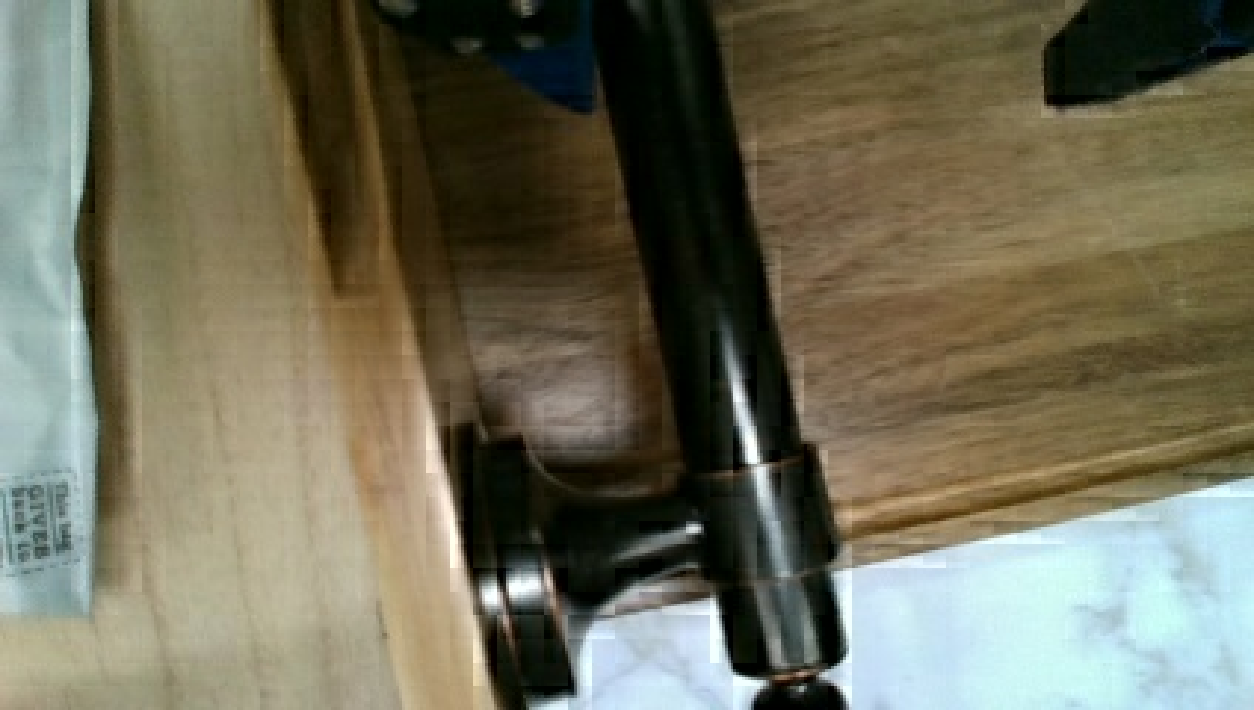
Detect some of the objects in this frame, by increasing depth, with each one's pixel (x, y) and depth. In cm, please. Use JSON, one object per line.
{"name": "white plastic bag", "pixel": [48, 427], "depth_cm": 21.4}
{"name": "brown wooden board", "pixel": [989, 297], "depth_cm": 23.3}

